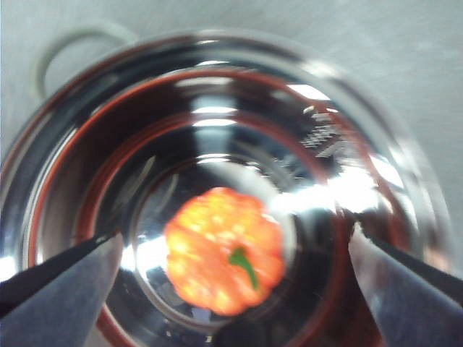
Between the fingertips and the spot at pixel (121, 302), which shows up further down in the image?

The spot at pixel (121, 302).

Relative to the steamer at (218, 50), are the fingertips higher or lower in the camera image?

Lower.

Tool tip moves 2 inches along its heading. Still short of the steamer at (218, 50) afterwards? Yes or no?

Yes.

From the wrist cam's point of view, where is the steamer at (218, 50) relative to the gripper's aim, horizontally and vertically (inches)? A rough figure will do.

Left 0 inches, up 3 inches.

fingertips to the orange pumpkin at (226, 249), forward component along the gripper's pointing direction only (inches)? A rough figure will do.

Roughly 2 inches.

